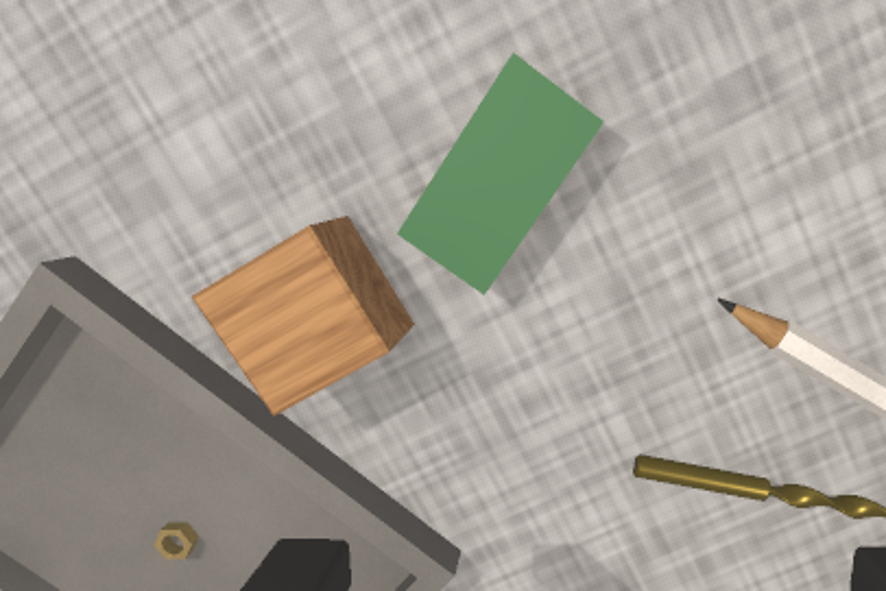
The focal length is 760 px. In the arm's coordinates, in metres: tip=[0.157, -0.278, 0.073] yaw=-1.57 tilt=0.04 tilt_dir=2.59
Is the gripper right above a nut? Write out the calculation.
Nut: at (173, 548)
Going straight down, the gripper lands at: (587, 416)
Gap right in the image ≈ -0.120 m
Gap up in the image ≈ -0.042 m
Image right, in the arm's axes = (cos(yaw), sin(yaw)) = (cos(-1.57), sin(-1.57)) = (0.001, -1.000)
Image up, in the arm's axes = (-sin(yaw), cos(yaw)) = (1.000, 0.001)
Move = gap right × image right + gap up × image up = -0.120 × (0.001, -1.000) + (-0.042) × (1.000, 0.001) = (-0.042, 0.120) m
Goal = tip + move = (0.157, -0.278) + (-0.042, 0.120) = (0.115, -0.158) m
Length of the move = √((-0.042)² + 0.120²) = 0.127 m
Lined up (within 0.02 m)? 0.127 ≥ 0.02, so no
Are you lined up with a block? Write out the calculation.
Block: at (500, 175)
Going straight down, the gripper lands at: (587, 416)
Gap right in the image ≈ -0.023 m
Gap up in the image ≈ 0.065 m
Image right, in the arm's axes = (cos(yaw), sin(yaw)) = (cos(-1.57), sin(-1.57)) = (0.001, -1.000)
Image up, in the arm's axes = (-sin(yaw), cos(yaw)) = (1.000, 0.001)
Move = gap right × image right + gap up × image up = -0.023 × (0.001, -1.000) + 0.065 × (1.000, 0.001) = (0.065, 0.023) m
Goal = tip + move = (0.157, -0.278) + (0.065, 0.023) = (0.222, -0.255) m
Length of the move = √(0.065² + 0.023²) = 0.069 m
Lined up (within 0.02 m)? 0.069 ≥ 0.02, so no
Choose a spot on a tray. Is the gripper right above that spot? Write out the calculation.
Tray: at (127, 461)
Going straight down, the gripper lands at: (587, 416)
Gap right in the image ≈ -0.131 m
Gap up in the image ≈ -0.016 m
Image right, in the arm's axes = (cos(yaw), sin(yaw)) = (cos(-1.57), sin(-1.57)) = (0.001, -1.000)
Image up, in the arm's axes = (-sin(yaw), cos(yaw)) = (1.000, 0.001)
Move = gap right × image right + gap up × image up = -0.131 × (0.001, -1.000) + (-0.016) × (1.000, 0.001) = (-0.016, 0.131) m
Goal = tip + move = (0.157, -0.278) + (-0.016, 0.131) = (0.141, -0.147) m
Length of the move = √((-0.016)² + 0.131²) = 0.132 m
Lined up (within 0.02 m)? 0.132 ≥ 0.02, so no
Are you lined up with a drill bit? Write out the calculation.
Drill bit: at (764, 489)
Going straight down, the gripper lands at: (587, 416)
Gap right in the image ≈ 0.050 m
Gap up in the image ≈ -0.018 m
Image right, in the arm's axes = (cos(yaw), sin(yaw)) = (cos(-1.57), sin(-1.57)) = (0.001, -1.000)
Image up, in the arm's axes = (-sin(yaw), cos(yaw)) = (1.000, 0.001)
Move = gap right × image right + gap up × image up = 0.050 × (0.001, -1.000) + (-0.018) × (1.000, 0.001) = (-0.018, -0.050) m
Goal = tip + move = (0.157, -0.278) + (-0.018, -0.050) = (0.139, -0.328) m
Length of the move = √((-0.018)² + (-0.050)²) = 0.053 m
Lined up (within 0.02 m)? 0.053 ≥ 0.02, so no
